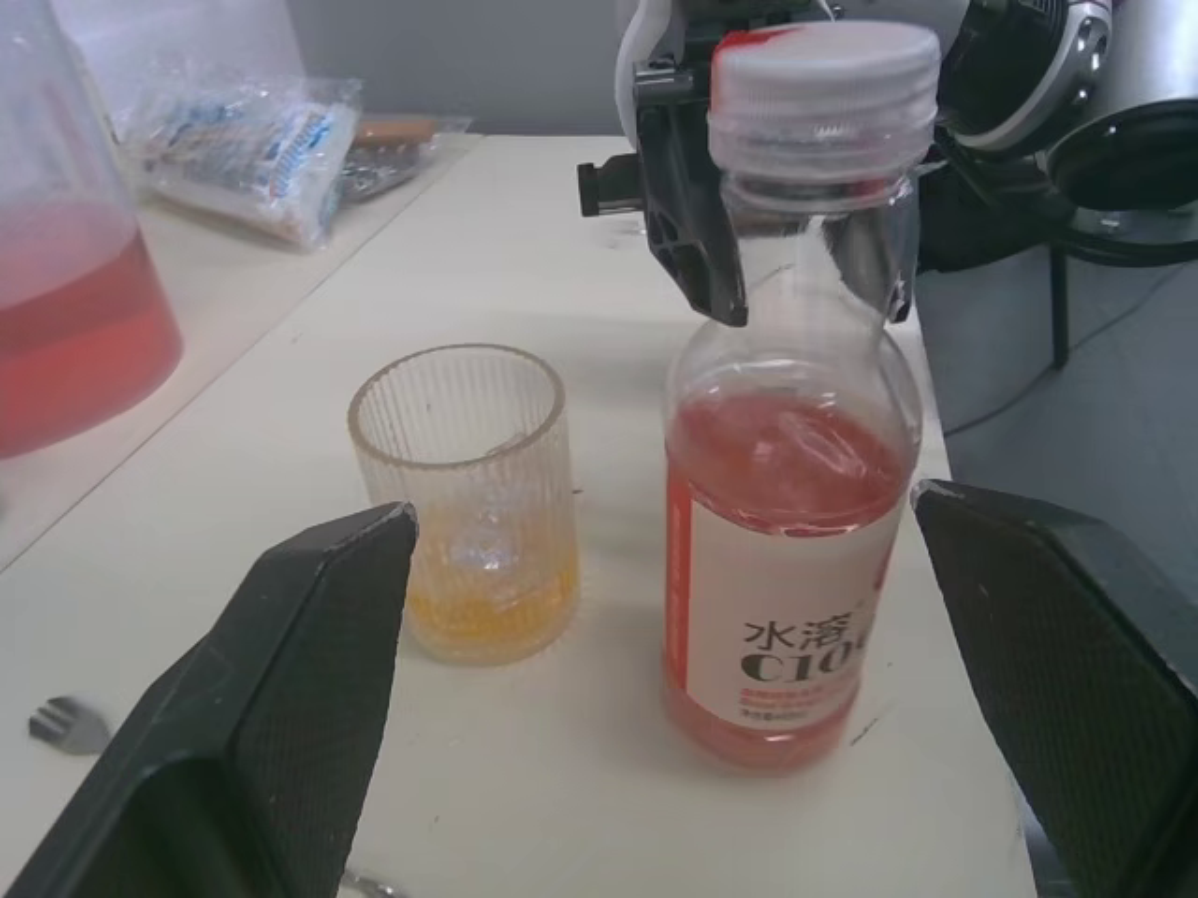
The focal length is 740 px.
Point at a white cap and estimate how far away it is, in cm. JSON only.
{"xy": [820, 101], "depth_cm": 11.9}
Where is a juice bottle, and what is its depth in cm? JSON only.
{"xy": [792, 410], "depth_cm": 16.8}
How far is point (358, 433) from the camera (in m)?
0.223
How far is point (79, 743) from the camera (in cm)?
24.4
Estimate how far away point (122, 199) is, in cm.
38.6
